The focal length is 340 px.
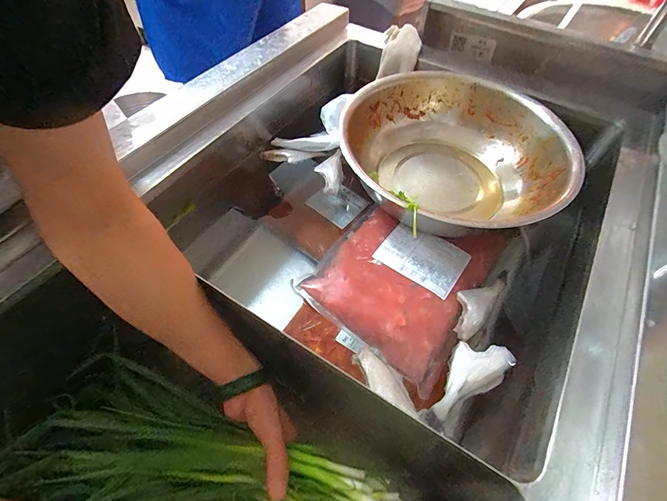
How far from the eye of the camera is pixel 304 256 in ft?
1.868

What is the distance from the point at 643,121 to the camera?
534 millimetres

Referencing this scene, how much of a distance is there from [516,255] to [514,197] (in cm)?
8.2

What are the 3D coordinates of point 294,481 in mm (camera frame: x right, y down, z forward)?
(-36, 213, 315)

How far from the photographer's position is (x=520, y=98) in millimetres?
511

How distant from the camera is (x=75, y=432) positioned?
13.74 inches

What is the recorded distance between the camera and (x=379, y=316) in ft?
1.252

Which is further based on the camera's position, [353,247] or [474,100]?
[474,100]

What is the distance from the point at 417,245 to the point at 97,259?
33.8 centimetres

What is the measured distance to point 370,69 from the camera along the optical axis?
620mm

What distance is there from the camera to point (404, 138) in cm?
58.3

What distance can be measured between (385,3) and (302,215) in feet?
4.092

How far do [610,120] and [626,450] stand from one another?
0.466 meters

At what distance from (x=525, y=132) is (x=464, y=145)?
0.286 feet

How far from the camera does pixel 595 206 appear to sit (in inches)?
15.68

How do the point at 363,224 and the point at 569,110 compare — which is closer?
the point at 363,224

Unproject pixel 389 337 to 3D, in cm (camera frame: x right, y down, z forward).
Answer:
(6.1, 9.4, 36.9)

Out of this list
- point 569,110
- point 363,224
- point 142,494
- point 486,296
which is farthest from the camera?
point 569,110

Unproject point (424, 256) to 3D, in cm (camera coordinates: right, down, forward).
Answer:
(11.4, 0.7, 42.7)

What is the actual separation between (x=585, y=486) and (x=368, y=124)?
0.483 meters

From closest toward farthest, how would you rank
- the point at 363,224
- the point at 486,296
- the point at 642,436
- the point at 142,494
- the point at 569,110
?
1. the point at 642,436
2. the point at 142,494
3. the point at 486,296
4. the point at 363,224
5. the point at 569,110

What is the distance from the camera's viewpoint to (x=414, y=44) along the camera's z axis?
56.9 centimetres

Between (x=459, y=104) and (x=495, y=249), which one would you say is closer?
(x=495, y=249)
